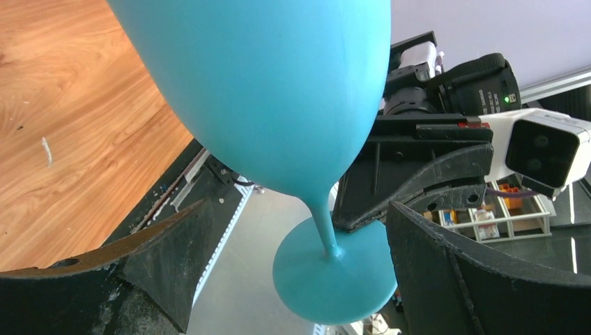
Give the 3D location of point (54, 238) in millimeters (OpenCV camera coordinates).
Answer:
(-257, 71, 310)

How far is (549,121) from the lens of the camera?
0.20m

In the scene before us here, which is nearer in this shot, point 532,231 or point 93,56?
point 93,56

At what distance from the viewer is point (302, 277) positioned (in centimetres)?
16.5

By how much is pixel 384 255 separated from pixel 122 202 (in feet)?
1.15

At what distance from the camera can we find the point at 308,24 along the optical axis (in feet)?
0.22

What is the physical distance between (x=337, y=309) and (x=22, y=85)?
39.2cm

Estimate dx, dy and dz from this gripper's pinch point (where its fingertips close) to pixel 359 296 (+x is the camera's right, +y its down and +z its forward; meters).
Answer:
(0.031, 0.046, 0.001)

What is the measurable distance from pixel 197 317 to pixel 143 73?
0.37 meters

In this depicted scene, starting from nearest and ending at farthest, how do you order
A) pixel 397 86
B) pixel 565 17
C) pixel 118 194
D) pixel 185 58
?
1. pixel 185 58
2. pixel 397 86
3. pixel 118 194
4. pixel 565 17

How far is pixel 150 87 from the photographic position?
18.22 inches

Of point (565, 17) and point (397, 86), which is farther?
point (565, 17)

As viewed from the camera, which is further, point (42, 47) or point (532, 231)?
point (532, 231)

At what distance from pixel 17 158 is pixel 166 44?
13.58 inches

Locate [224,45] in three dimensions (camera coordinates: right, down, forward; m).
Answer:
(-0.017, -0.028, 0.067)

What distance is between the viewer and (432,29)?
0.68 meters

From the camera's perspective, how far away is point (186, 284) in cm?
11.4

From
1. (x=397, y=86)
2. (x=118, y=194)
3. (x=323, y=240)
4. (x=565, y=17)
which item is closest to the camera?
(x=323, y=240)

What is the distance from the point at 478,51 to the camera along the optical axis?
2.243ft

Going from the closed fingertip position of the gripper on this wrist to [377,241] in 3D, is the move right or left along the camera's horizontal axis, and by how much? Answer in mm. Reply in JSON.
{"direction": "right", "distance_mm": 45}

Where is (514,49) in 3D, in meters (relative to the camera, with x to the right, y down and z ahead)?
(0.476, -0.268, 0.663)

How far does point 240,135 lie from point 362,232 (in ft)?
0.39

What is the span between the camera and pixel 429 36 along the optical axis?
509 mm

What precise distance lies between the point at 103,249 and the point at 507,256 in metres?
0.11

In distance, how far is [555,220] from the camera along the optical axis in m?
3.59

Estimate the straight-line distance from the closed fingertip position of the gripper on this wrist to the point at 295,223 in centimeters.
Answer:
60.1

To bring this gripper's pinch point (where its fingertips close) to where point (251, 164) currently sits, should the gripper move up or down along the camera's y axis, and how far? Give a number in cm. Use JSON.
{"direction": "up", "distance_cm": 1.9}
